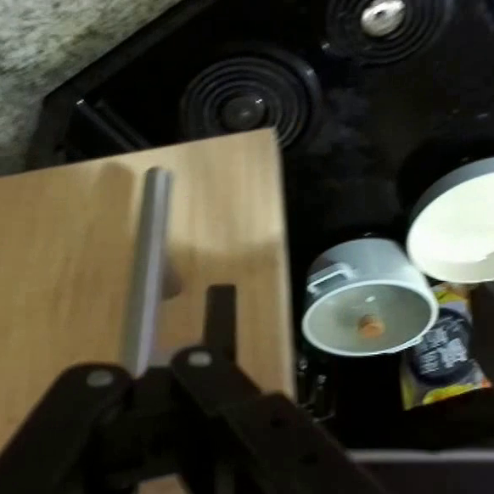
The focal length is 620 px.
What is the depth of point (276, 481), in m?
0.08
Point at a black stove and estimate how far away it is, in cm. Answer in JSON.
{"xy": [350, 48], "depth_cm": 87.5}
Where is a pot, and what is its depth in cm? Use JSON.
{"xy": [373, 307], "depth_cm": 119.5}
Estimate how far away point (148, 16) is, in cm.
89.6
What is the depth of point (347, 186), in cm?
107.7
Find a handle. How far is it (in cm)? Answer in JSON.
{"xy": [339, 269], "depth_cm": 114.1}
